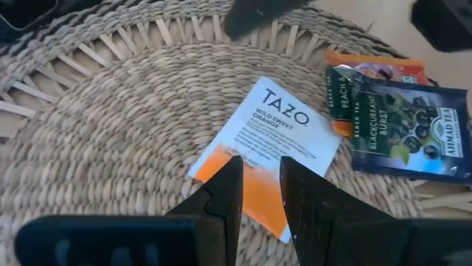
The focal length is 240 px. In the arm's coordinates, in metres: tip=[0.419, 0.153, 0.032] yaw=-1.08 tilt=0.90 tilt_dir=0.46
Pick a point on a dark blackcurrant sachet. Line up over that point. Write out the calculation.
Dark blackcurrant sachet: at (405, 126)
Where the gripper would land: (252, 190)
Gap right in the image ~ 0.100 m
Gap up in the image ~ 0.040 m
Image right, in the arm's axes = (cos(yaw), sin(yaw)) = (cos(-1.08), sin(-1.08)) = (0.471, -0.882)
Image up, in the arm's axes = (-sin(yaw), cos(yaw)) = (0.882, 0.471)
Move = gap right * image right + gap up * image up = 0.100 * (0.471, -0.882) + 0.040 * (0.882, 0.471) = (0.082, -0.069) m
Target = tip + move = (0.419, 0.153) + (0.082, -0.069) = (0.501, 0.084) m
Distance to move = sqrt(0.082**2 + (-0.069)**2) = 0.107 m
Lined up before the move (within 0.02 m)? 0.107 >= 0.02, so no
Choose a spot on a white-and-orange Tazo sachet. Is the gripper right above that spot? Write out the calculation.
White-and-orange Tazo sachet: at (269, 148)
Where the gripper would land: (252, 190)
Gap right in the image ~ 0.011 m
Gap up in the image ~ 0.026 m
Image right, in the arm's axes = (cos(yaw), sin(yaw)) = (cos(-1.08), sin(-1.08)) = (0.471, -0.882)
Image up, in the arm's axes = (-sin(yaw), cos(yaw)) = (0.882, 0.471)
Move = gap right * image right + gap up * image up = 0.011 * (0.471, -0.882) + 0.026 * (0.882, 0.471) = (0.028, 0.003) m
Target = tip + move = (0.419, 0.153) + (0.028, 0.003) = (0.447, 0.156) m
Distance to move = sqrt(0.028**2 + 0.003**2) = 0.028 m
Lined up (within 0.02 m)? 0.028 >= 0.02, so no
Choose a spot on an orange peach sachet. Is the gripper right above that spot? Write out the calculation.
Orange peach sachet: at (341, 96)
Where the gripper would land: (252, 190)
Gap right in the image ~ 0.062 m
Gap up in the image ~ 0.063 m
Image right, in the arm's axes = (cos(yaw), sin(yaw)) = (cos(-1.08), sin(-1.08)) = (0.471, -0.882)
Image up, in the arm's axes = (-sin(yaw), cos(yaw)) = (0.882, 0.471)
Move = gap right * image right + gap up * image up = 0.062 * (0.471, -0.882) + 0.063 * (0.882, 0.471) = (0.085, -0.025) m
Target = tip + move = (0.419, 0.153) + (0.085, -0.025) = (0.504, 0.128) m
Distance to move = sqrt(0.085**2 + (-0.025)**2) = 0.089 m
Lined up (within 0.02 m)? 0.089 >= 0.02, so no
